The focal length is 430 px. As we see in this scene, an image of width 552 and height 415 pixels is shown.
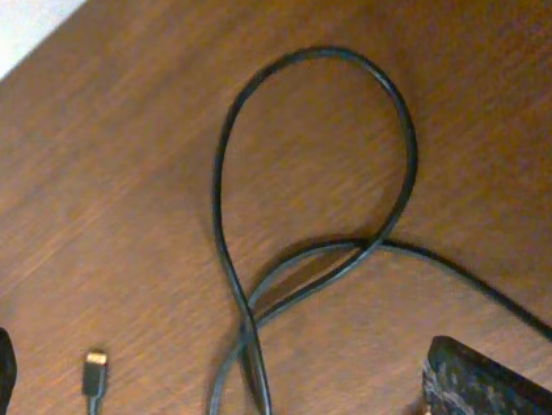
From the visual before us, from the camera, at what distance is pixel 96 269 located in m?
0.280

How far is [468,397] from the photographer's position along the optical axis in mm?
84

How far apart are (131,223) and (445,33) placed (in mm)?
226

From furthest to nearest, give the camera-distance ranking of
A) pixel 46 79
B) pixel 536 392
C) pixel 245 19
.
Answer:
pixel 46 79
pixel 245 19
pixel 536 392

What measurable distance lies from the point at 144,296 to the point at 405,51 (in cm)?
22.1

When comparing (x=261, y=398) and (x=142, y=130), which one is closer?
(x=261, y=398)

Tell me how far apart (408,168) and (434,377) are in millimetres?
169

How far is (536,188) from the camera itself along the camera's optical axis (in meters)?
0.239

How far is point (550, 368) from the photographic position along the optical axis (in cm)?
22.8

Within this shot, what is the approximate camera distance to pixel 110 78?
297mm

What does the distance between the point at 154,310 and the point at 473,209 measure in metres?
0.198

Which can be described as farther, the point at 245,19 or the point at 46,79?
the point at 46,79

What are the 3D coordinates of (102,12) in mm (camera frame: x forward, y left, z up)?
(306, 131, 148)

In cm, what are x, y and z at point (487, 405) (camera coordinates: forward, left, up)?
(7.9, -3.6, -3.4)

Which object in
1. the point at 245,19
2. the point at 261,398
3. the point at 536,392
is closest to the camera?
the point at 536,392

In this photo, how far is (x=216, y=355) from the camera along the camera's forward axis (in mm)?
258

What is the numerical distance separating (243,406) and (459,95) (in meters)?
0.218

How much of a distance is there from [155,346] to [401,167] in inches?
7.32

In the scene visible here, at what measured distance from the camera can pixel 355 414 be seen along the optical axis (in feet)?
0.791

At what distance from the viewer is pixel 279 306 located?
0.251m

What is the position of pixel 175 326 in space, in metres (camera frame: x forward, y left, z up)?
(0.265, 0.064, -0.075)

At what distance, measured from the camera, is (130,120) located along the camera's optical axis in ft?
0.950

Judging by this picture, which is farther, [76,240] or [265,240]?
[76,240]
